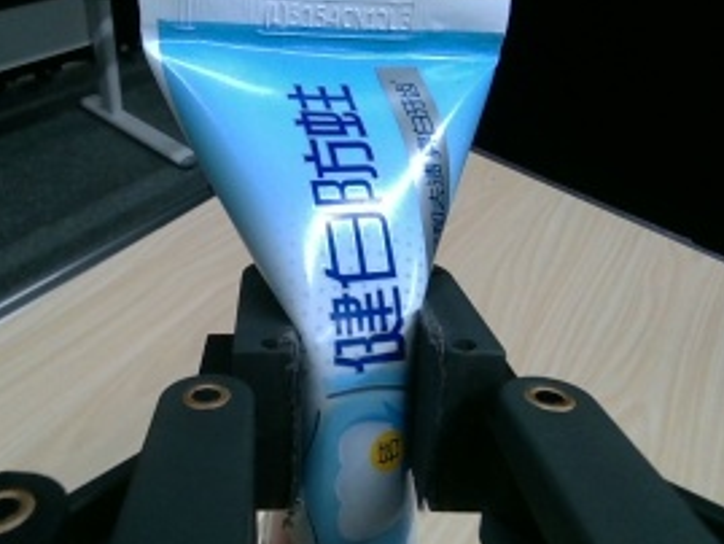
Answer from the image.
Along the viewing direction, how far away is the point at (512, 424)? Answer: Around 71 millimetres
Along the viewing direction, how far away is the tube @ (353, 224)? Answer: Around 87 millimetres
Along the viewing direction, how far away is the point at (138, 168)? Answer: Around 1629 millimetres
